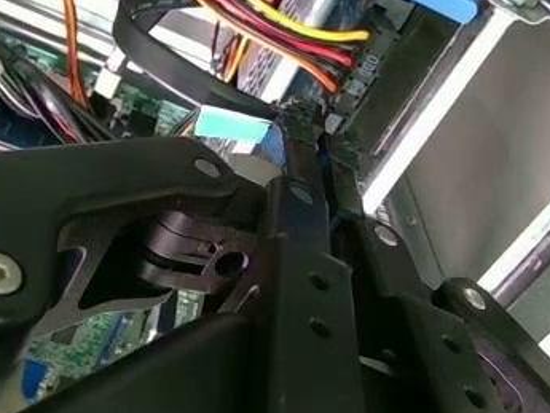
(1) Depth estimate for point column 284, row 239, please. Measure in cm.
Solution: 9.8 centimetres
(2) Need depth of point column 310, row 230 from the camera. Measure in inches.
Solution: 4.2 inches
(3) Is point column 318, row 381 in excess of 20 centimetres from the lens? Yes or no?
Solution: no
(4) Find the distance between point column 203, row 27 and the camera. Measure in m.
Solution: 0.305 metres
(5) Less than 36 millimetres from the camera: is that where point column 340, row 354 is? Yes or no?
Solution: no
